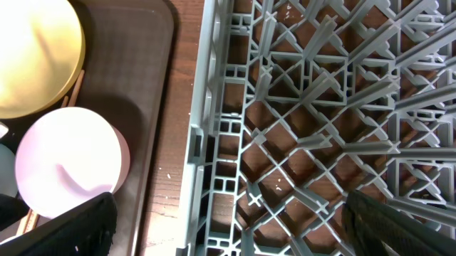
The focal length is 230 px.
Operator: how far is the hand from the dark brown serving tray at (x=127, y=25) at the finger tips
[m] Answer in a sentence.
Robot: The gap between the jaw tips and the dark brown serving tray at (x=127, y=25) is about 0.308 metres.
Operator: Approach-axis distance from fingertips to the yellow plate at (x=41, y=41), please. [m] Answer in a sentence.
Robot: Counting only the direction the gripper points, the yellow plate at (x=41, y=41) is ahead of the jaw tips by 0.260 metres.
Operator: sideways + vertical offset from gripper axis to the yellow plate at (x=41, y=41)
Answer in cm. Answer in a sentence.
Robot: In the gripper's frame, pointing the fingers straight at the yellow plate at (x=41, y=41) calls for a shift of 25.4 centimetres left and 4.8 centimetres up.
